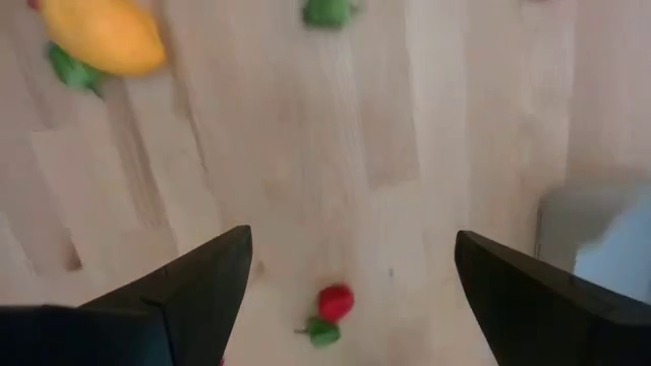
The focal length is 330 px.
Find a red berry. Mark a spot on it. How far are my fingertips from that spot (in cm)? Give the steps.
Where the fingertips would meet: pixel (359, 242), depth ≈ 10.9 cm
Red berry: pixel (336, 295), depth ≈ 32.2 cm
Forward = object depth - fingertip depth = 32.2 - 10.9 = 21.3 cm
Right of the fingertips ≈ -0.2 cm
Down from the fingertips ≈ 8.8 cm
Total distance = √(forward² + right² + down²) = √(21.3² + (-0.2)² + 8.8²) = 23.0 cm
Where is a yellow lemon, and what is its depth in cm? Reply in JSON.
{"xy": [103, 29], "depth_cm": 20.9}
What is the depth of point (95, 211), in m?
0.298
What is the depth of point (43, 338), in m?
0.036
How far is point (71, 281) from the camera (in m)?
0.318
